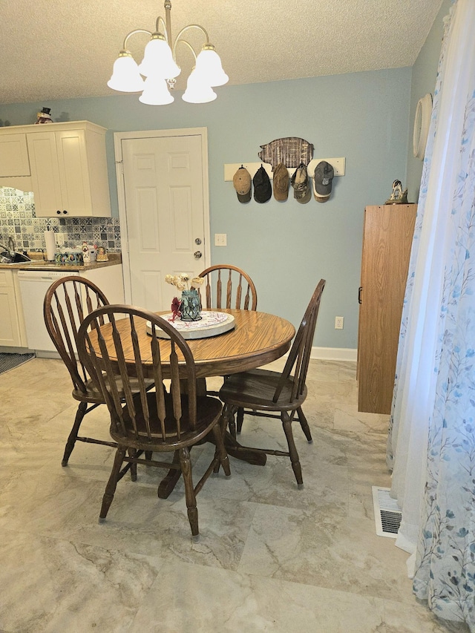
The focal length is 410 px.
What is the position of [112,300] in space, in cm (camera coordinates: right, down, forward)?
(-122, -15, 402)

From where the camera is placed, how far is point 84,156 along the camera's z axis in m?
3.71

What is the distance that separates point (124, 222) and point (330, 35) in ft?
7.82

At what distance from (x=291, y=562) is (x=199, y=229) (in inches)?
118

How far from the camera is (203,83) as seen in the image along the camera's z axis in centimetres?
182

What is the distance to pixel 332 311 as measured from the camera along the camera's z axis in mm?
3777

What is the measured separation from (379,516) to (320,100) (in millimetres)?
3167

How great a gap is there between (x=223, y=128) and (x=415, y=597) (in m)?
3.57

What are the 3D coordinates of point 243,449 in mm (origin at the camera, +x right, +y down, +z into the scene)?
(28, 667, 2064)

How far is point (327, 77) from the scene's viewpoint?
341 cm

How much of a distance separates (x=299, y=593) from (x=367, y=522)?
0.48 metres

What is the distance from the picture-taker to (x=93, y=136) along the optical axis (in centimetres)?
378

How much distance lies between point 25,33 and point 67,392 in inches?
96.0

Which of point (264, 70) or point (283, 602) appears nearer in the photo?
point (283, 602)

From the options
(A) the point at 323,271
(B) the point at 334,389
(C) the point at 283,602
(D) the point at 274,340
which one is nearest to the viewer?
(C) the point at 283,602

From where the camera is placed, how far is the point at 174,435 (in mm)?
1606

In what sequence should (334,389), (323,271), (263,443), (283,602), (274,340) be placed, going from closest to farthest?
1. (283,602)
2. (274,340)
3. (263,443)
4. (334,389)
5. (323,271)

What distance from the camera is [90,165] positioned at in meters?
3.76

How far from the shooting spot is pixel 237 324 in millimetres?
2195

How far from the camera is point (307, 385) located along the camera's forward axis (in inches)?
126

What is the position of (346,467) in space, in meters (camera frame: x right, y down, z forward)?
(0.57, 0.78, 2.13)

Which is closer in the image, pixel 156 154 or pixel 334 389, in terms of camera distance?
pixel 334 389
